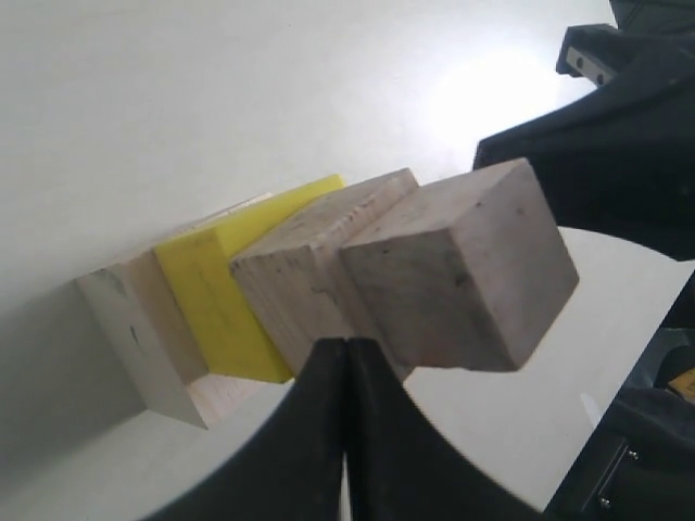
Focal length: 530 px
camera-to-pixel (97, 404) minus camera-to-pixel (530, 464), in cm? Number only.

-21.0

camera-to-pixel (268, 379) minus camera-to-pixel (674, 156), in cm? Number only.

3.3

